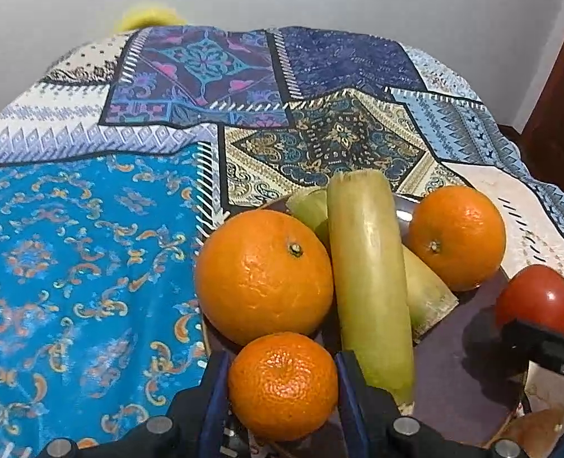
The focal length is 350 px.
How far into the scene is the surface at (84, 105), counting from the camera? I need it in cm. Number only.
=> 30.1
For this photo, is the patchwork cloth at (49, 270) or the small mandarin at (283, 386) closer to the camera?
=> small mandarin
Estimate the distance that separates the plate at (468, 394) and the small mandarin at (283, 386). I need it in cm. Number only.
=> 12.3
How far apart, point to point, are the surface at (105, 76) and the patchwork cloth at (49, 270)? I need it in cm. Number only.
=> 25.8
Camera-wise, the surface at (105, 76) or the plate at (468, 394), which is closer?
=> plate at (468, 394)
